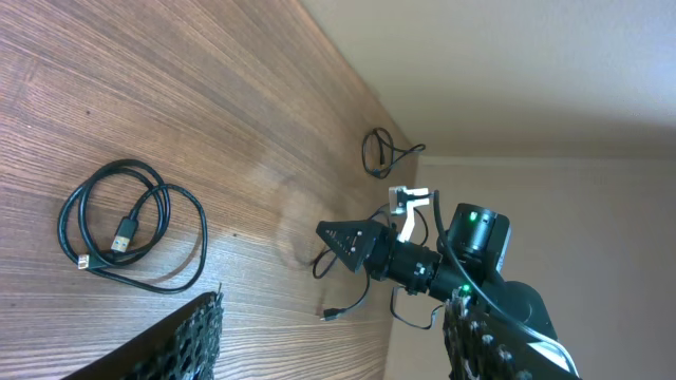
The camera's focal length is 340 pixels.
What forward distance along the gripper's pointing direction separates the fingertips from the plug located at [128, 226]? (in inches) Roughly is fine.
8 in
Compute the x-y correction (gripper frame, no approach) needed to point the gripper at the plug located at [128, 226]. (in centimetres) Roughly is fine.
left 20 cm, down 10 cm
